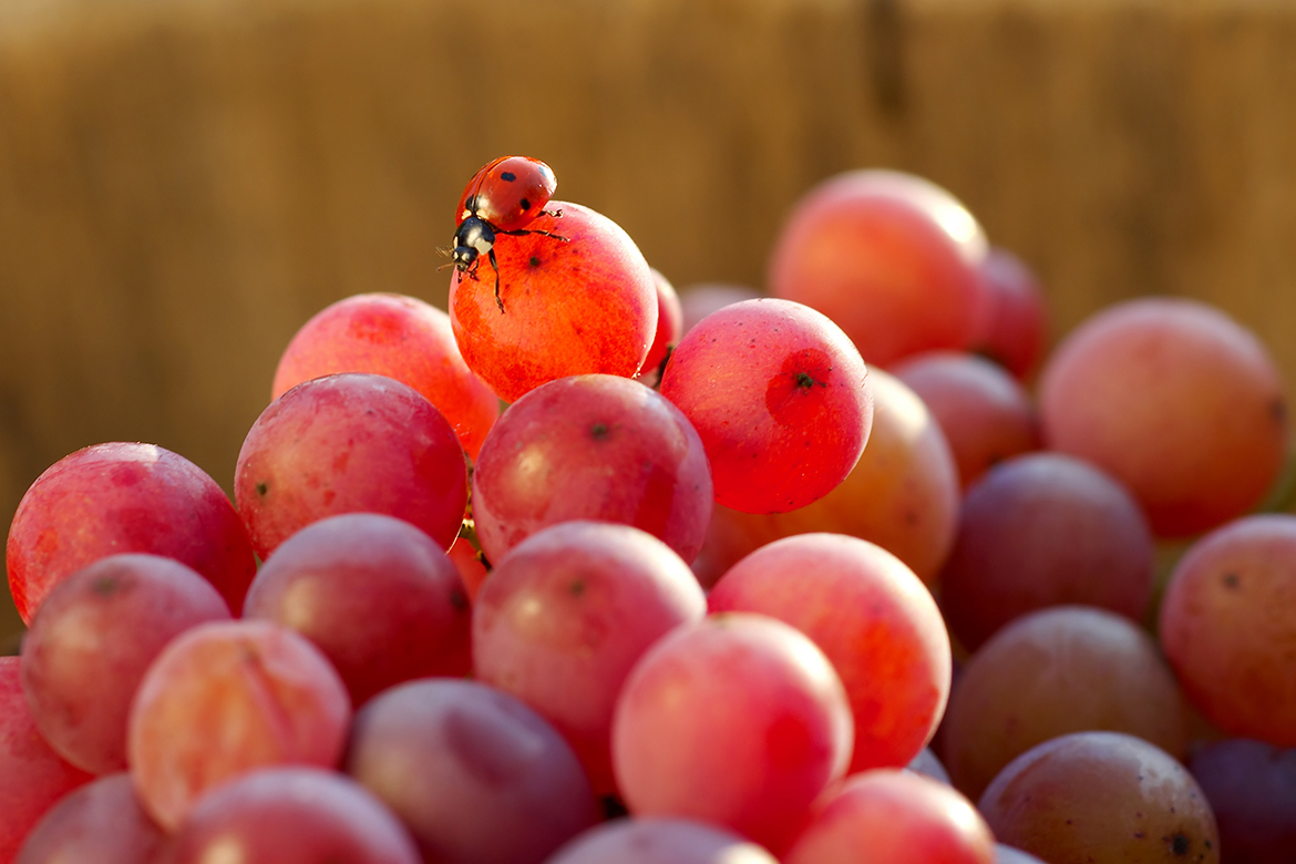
Is the separation between the grape @ x=578, y=626 and the camera under 6 centimetres? (yes/no) Answer: no
Could you estimate how far the spot at pixel x=253, y=697 is from the camera in cm? Answer: It's roughly 9 centimetres from the lens.
distance the ladybug's red shell @ x=508, y=192 and the grape @ x=578, y=626
Give it in cm. Answer: Straight line: 3 centimetres.
